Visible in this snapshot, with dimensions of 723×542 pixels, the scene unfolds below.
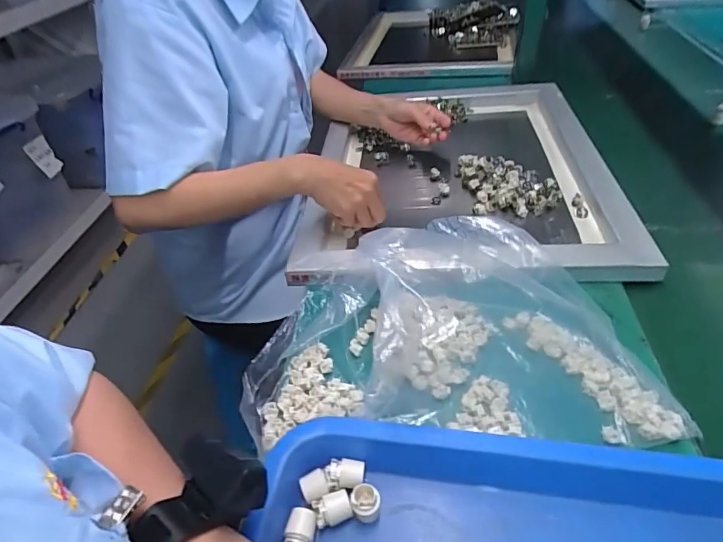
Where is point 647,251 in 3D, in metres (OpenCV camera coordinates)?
(0.307, -0.021, 0.480)

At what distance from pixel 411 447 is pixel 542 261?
0.848ft

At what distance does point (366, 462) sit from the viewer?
0.360 meters

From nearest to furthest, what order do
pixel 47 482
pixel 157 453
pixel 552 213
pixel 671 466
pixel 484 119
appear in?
pixel 47 482 → pixel 671 466 → pixel 157 453 → pixel 552 213 → pixel 484 119

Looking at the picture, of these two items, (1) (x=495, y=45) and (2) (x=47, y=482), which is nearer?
(2) (x=47, y=482)

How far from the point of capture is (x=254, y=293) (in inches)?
28.27

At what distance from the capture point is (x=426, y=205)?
0.645 m

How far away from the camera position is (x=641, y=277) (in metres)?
0.484

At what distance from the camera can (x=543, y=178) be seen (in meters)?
0.640

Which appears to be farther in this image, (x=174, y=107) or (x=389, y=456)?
(x=174, y=107)

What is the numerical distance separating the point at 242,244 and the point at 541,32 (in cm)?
74.1

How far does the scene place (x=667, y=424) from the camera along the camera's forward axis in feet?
1.182

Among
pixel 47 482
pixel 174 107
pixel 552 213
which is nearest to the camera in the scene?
pixel 47 482

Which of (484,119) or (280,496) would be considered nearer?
(280,496)

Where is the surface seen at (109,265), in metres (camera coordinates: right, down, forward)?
(-1.124, -0.024, 2.001)

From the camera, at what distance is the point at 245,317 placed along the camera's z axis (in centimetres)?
71.5

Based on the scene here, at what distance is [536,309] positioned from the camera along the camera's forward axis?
1.554 ft

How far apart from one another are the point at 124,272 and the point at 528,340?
6.682ft

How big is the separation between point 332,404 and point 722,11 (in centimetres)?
134.8

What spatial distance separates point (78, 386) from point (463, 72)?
93.2 centimetres

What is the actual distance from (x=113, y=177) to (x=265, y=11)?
333mm

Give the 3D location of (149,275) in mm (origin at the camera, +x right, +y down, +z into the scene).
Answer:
(-970, 22, 2044)

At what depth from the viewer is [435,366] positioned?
1.422ft
